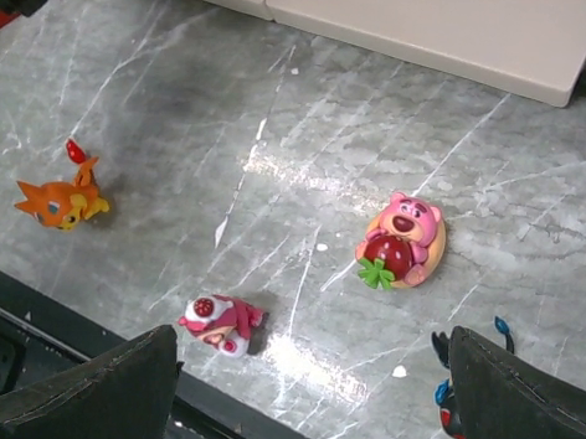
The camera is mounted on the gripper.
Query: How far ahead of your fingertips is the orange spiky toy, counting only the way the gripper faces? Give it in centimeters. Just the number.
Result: 20.3
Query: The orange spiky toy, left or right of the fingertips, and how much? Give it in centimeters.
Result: left: 20.6
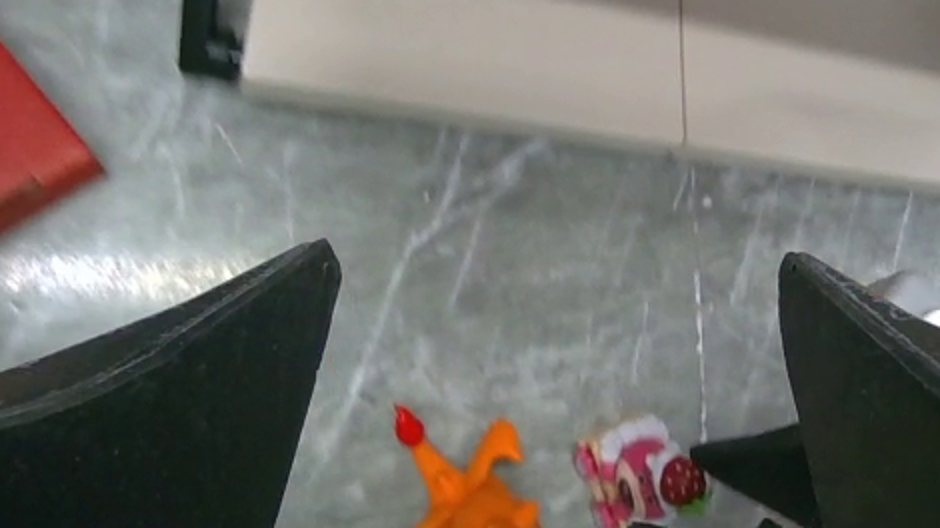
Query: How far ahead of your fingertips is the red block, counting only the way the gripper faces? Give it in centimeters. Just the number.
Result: 12.0
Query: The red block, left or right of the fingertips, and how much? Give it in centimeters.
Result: left: 22.7
